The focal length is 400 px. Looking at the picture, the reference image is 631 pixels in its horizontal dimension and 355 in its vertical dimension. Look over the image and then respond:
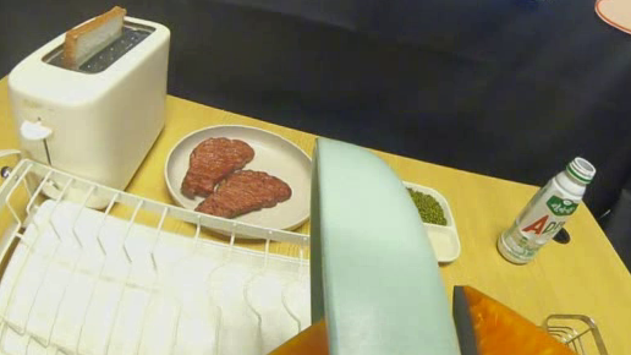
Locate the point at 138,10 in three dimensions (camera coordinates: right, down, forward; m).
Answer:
(-0.327, -0.305, 0.591)

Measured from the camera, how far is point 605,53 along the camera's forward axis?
653 millimetres

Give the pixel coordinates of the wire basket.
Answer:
[579,333]

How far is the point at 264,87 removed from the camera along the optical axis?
69.8cm

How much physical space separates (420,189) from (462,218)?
0.274 feet

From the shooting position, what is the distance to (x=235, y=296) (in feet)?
1.215

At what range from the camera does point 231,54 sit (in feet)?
2.144

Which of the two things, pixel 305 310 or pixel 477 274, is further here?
pixel 477 274

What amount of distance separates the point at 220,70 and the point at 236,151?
217 mm

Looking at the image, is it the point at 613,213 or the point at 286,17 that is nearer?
the point at 286,17

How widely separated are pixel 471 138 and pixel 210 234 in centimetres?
58.6

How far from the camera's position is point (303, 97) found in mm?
712

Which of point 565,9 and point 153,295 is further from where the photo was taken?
point 565,9

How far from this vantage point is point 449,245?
49.7 cm

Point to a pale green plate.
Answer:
(385,290)

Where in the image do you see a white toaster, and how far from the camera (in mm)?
(89, 102), 322 mm

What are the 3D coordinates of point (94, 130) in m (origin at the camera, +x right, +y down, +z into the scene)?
(-0.218, -0.043, 0.344)

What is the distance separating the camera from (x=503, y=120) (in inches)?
29.95

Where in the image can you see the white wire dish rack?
(111,290)

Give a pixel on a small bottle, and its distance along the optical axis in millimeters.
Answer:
(543, 212), 436 millimeters

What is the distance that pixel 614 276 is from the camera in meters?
0.500

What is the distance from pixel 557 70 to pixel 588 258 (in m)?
0.449
